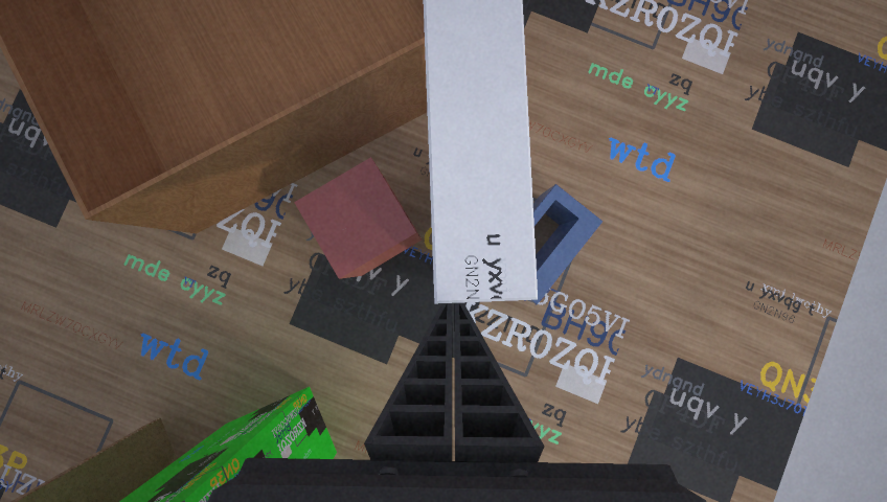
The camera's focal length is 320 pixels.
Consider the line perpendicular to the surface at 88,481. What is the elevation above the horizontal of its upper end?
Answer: around 15 degrees
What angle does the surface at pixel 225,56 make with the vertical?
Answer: around 90 degrees
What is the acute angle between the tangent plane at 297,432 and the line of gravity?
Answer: around 0 degrees
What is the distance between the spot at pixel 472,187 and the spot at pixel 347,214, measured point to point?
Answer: around 0.122 metres
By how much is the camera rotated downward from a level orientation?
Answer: around 87 degrees
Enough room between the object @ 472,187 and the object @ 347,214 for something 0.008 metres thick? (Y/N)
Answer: Y
